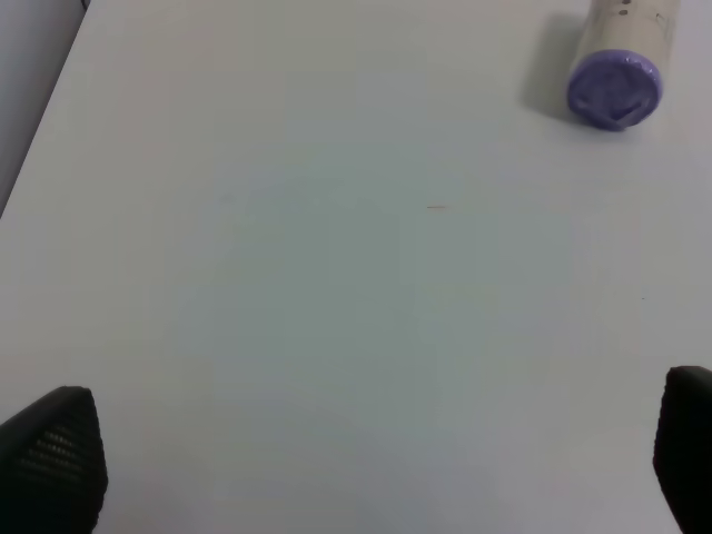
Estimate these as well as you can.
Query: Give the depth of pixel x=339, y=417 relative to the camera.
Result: Roughly 36.9 cm.
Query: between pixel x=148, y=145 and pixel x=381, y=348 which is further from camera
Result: Pixel x=148, y=145.
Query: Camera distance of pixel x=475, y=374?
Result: Roughly 38.0 cm.
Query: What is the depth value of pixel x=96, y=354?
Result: Roughly 39.4 cm.
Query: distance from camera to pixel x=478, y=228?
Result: Roughly 43.3 cm.
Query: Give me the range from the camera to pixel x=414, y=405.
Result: Roughly 37.1 cm.
